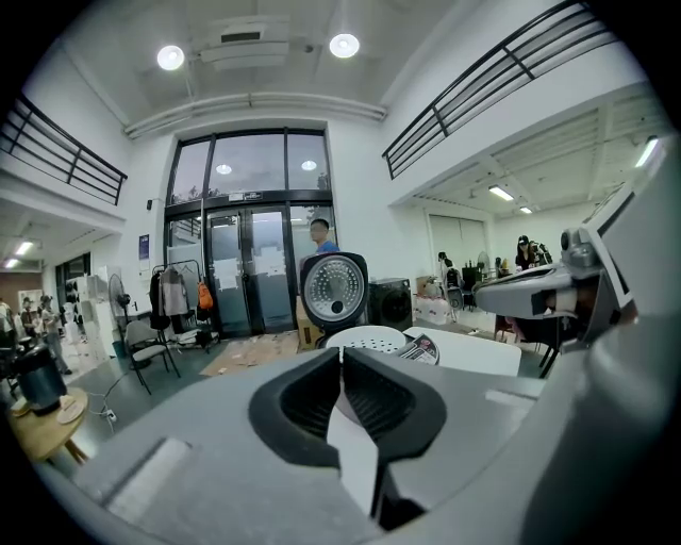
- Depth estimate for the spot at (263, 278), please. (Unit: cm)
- ~281.3 centimeters.
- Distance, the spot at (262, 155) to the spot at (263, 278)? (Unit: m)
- ~2.564 meters.
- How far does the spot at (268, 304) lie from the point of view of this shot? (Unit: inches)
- ~112.0 inches.
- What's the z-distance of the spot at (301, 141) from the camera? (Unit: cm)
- ~300.8 centimeters.
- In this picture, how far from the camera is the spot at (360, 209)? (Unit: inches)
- ~121.3 inches.
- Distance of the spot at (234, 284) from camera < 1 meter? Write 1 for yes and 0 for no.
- 0
